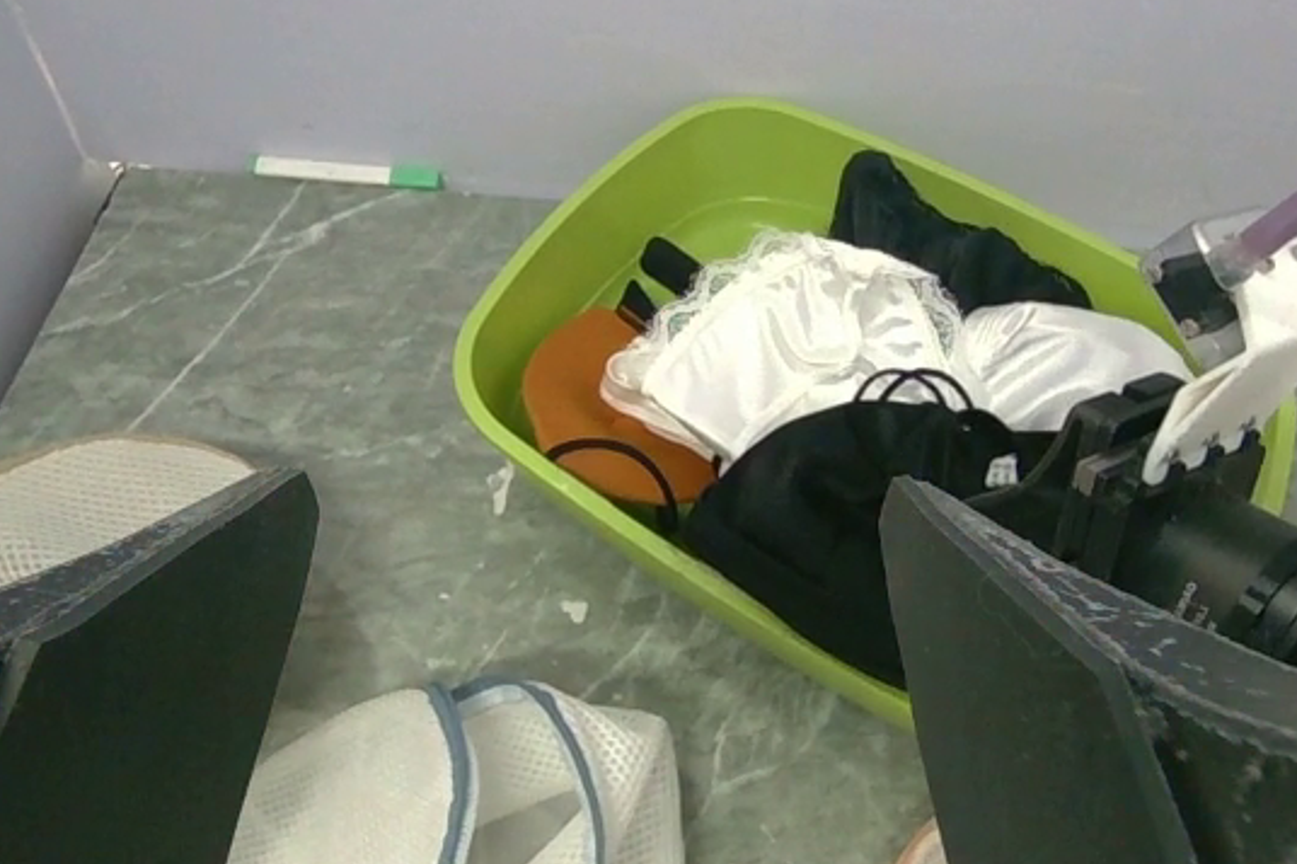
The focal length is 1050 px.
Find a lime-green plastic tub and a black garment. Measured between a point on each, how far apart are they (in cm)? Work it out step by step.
Lime-green plastic tub: pixel (729, 173), depth ~ 61.3 cm
Black garment: pixel (780, 526), depth ~ 42.8 cm
Difference in the image plane ~ 18.0 cm
Depth difference = 61.3 - 42.8 = 18.5 cm
Distance = sqrt(difference in the image plane**2 + depth difference**2) = sqrt(18.0**2 + 18.5**2) = 25.8 cm
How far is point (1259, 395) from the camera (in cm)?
30.6
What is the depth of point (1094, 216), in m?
0.64
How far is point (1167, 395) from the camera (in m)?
0.33
